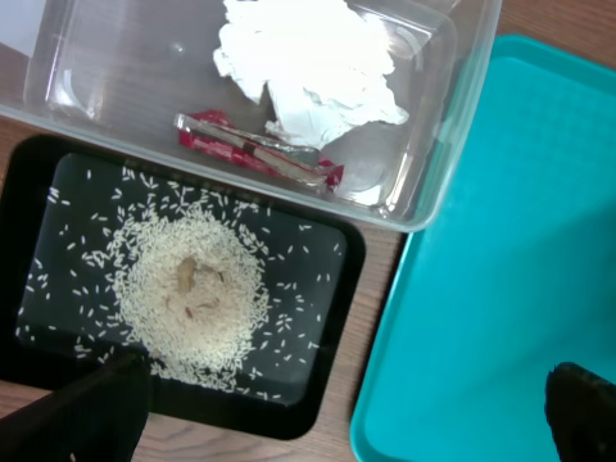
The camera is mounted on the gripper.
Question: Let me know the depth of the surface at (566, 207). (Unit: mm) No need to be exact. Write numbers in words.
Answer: Three hundred sixty-seven millimetres

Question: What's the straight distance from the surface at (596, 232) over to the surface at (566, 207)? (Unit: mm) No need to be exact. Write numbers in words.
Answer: Forty millimetres

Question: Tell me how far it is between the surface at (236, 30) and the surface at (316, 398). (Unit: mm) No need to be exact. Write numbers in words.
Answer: Three hundred ten millimetres

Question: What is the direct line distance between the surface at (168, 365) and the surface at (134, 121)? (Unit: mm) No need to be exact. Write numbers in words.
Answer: Two hundred seven millimetres

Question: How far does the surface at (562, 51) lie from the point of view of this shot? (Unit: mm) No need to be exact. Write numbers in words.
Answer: Three hundred forty-five millimetres

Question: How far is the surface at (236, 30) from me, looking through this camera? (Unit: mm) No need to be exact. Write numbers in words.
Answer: Three hundred nine millimetres

